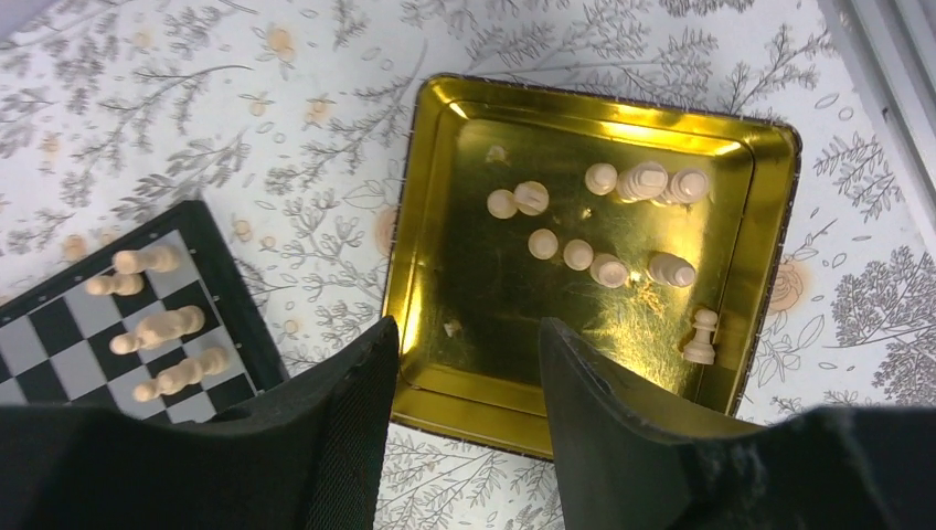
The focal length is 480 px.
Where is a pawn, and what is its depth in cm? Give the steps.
Location: (697, 352)
Opposite edges: (696, 363), (707, 310)
Size in the image = √((707 − 696)² + (363 − 310)²) = 54 px
Actual size ≈ 2.8 cm
Distance = focal length × actual size ÷ size in the image = 480 × 2.8 ÷ 54 = 24.9 cm
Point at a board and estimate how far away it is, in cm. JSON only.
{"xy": [60, 322], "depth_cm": 30.8}
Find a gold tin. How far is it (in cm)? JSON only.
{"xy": [504, 135], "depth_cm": 26.4}
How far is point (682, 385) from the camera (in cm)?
26.3
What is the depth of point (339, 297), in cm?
29.3
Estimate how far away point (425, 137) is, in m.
0.236
